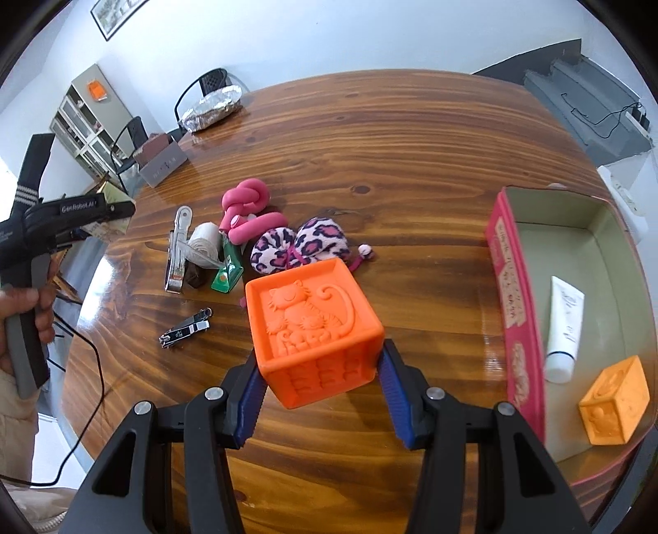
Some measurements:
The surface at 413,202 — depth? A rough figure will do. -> 10 inches
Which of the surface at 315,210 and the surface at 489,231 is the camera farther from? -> the surface at 315,210
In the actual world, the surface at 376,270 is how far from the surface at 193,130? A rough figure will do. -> 25 inches
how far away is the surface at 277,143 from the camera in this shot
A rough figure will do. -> 15 inches
